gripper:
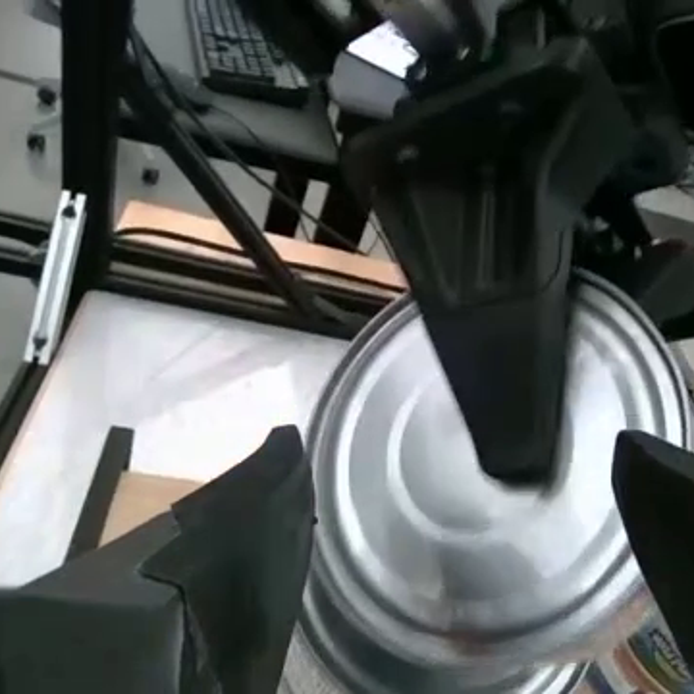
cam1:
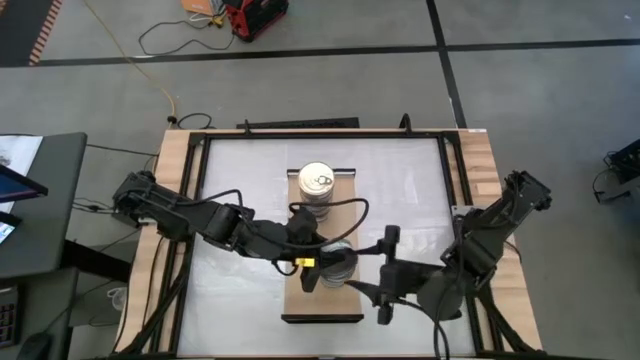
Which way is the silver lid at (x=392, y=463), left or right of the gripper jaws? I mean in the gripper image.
left
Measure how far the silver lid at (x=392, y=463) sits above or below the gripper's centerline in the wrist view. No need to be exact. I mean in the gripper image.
2 centimetres down
